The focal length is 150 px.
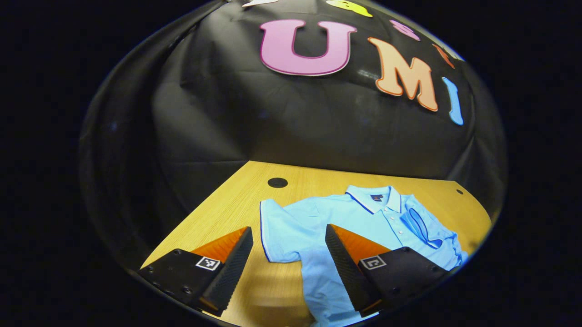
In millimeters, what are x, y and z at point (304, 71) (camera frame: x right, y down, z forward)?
(41, -319, 343)

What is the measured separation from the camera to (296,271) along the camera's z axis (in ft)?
0.48

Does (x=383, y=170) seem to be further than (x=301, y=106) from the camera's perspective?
Yes

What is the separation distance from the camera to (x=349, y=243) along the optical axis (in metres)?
0.10

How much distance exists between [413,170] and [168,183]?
1.02m

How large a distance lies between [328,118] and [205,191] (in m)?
0.54

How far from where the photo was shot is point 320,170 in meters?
0.48

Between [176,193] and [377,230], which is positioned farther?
[176,193]

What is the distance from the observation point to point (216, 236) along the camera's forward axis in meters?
0.19

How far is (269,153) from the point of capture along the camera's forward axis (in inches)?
18.89

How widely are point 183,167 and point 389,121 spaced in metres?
0.75

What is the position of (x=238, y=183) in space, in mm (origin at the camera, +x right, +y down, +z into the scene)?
(-137, 48, 355)

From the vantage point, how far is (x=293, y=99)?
15.39 inches

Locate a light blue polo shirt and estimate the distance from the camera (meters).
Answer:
(318, 218), 0.256 meters

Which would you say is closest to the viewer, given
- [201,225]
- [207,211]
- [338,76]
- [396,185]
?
[201,225]

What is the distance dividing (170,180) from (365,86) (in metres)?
0.81

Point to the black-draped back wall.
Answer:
(272,118)

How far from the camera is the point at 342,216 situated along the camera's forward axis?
262mm

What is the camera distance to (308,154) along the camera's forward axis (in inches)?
18.45
